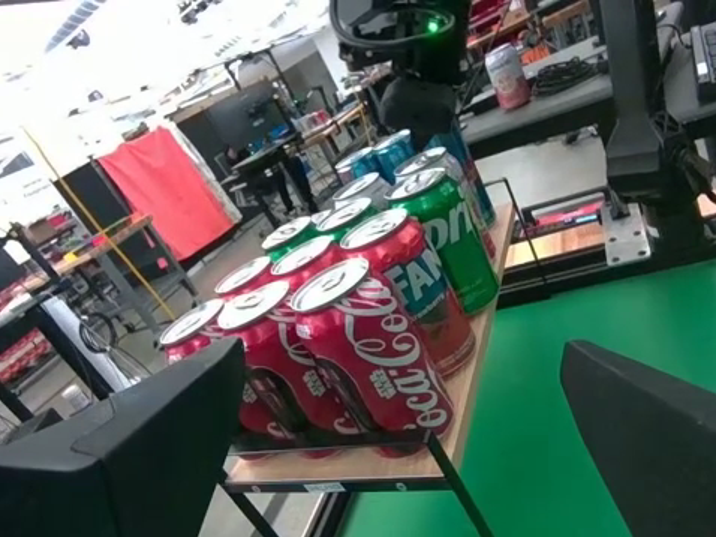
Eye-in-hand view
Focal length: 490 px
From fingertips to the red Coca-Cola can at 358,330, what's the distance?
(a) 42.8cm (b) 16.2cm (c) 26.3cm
(b)
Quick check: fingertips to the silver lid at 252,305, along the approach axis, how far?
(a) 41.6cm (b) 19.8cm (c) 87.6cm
(b)
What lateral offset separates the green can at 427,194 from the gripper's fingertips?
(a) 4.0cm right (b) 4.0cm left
(a)
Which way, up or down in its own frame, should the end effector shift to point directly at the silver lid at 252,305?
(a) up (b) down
(b)
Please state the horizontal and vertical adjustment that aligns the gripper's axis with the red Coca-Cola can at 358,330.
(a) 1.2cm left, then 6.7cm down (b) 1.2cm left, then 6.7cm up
(a)
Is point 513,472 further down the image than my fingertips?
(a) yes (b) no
(a)
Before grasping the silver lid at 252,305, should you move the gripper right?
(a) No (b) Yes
(a)
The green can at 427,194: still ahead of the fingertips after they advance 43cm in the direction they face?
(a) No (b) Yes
(a)
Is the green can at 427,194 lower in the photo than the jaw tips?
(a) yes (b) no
(b)
